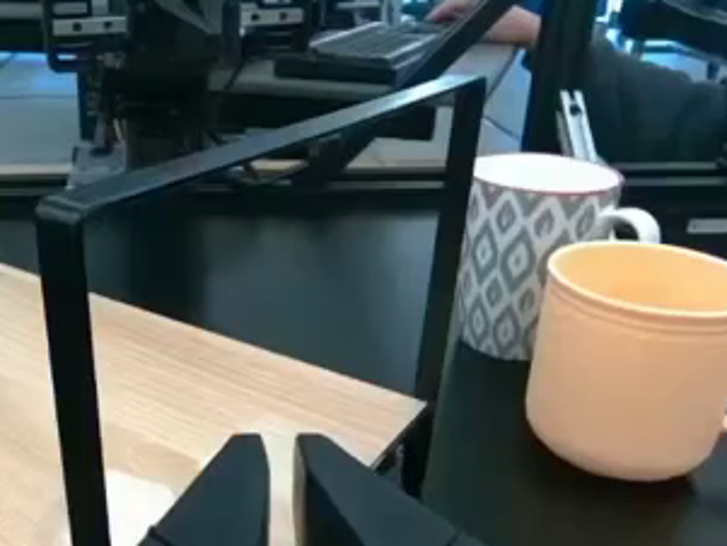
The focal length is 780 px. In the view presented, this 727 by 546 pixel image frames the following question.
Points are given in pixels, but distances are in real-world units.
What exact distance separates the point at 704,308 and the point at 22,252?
469 mm

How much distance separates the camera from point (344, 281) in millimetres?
590

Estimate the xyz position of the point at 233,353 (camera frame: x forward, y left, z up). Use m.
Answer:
(0.366, 0.062, -0.038)

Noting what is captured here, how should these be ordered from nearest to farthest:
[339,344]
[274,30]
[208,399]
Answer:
1. [208,399]
2. [339,344]
3. [274,30]

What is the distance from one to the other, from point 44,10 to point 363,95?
21.69 inches

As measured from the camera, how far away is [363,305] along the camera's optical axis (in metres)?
0.551

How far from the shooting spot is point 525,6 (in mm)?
811

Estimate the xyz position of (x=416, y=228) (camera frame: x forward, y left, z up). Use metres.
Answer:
(0.714, -0.042, 0.038)

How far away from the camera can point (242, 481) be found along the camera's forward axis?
0.280 ft

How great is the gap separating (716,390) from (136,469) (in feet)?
0.804

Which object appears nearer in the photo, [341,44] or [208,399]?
[208,399]

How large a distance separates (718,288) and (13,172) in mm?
625

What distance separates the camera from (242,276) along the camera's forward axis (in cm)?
58.7

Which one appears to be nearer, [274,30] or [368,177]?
[274,30]

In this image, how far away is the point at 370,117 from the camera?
0.718ft

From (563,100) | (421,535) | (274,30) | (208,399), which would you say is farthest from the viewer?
(563,100)

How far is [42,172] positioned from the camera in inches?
29.32

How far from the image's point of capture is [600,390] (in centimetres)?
35.6

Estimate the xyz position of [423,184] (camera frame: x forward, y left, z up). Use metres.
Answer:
(0.796, -0.053, 0.084)

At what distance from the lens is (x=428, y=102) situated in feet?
0.808

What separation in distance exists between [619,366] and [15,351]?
0.273 metres

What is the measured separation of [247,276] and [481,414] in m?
0.227

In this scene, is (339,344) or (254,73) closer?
(339,344)
